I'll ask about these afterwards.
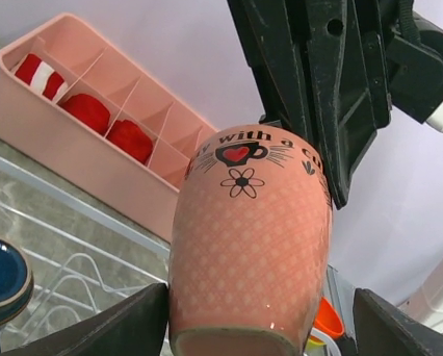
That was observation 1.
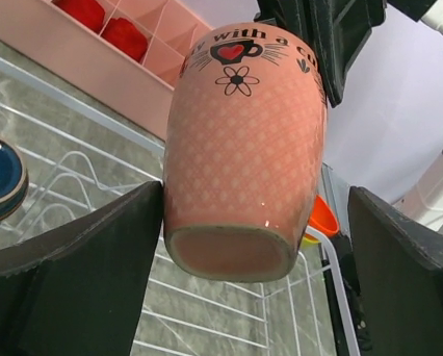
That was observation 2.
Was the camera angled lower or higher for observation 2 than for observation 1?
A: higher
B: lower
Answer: B: lower
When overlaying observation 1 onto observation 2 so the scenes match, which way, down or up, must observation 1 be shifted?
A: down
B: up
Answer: B: up
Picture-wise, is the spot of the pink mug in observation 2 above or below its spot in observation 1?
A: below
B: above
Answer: B: above
